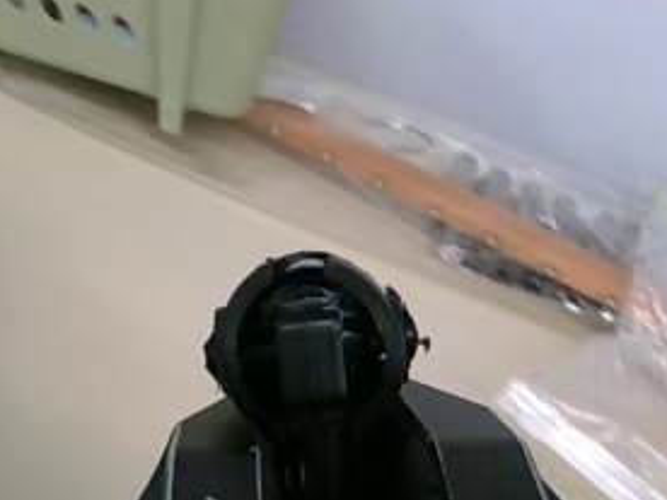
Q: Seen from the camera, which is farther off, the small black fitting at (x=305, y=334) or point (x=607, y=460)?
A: point (x=607, y=460)
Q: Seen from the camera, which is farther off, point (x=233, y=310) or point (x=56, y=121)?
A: point (x=56, y=121)
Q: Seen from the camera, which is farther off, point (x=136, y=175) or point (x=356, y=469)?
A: point (x=136, y=175)
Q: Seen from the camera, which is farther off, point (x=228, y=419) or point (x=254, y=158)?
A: point (x=254, y=158)
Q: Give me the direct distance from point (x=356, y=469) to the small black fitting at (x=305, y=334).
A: around 0.5 inches
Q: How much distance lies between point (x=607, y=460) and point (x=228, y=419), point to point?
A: around 13.0 inches
